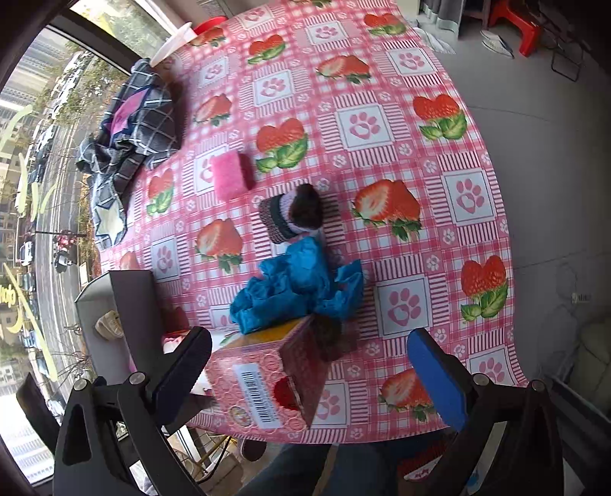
1. Range to the crumpled blue cloth at x=290, y=286? Report lengths in centimeters. Answer in a sentence.
Its depth is about 27.6 centimeters.
2. Identify the one closer to the camera: the checked dark cloth at x=134, y=126 or the striped knit roll at x=290, y=214. Answer in a sentence.
I'd say the striped knit roll.
3. Could you tell me how far apart point x=232, y=366 and the pink sponge at x=231, y=174 really are? Report lengths in centimeters. Tell me briefly.
Around 25.4 centimeters, point to point.
4. the depth at the pink sponge at x=231, y=174? Report lengths in centimeters. Answer in a sentence.
It's roughly 30.5 centimeters from the lens.
5. Camera-to-point x=232, y=366 range? Report lengths in centimeters. Tell me briefly.
Maybe 16.2 centimeters.
6. How far is point x=419, y=133 from me, looking through this camera? Report lengths in centimeters. Answer in a sentence.
That's 26.8 centimeters.
7. At what distance from the camera does point x=454, y=245 appear? Report lengths in centimeters. Answer in a sentence.
That's 26.1 centimeters.
8. Depth of point x=394, y=108 from the viewer? Report lengths in centimeters. Tell me briefly.
Approximately 27.4 centimeters.
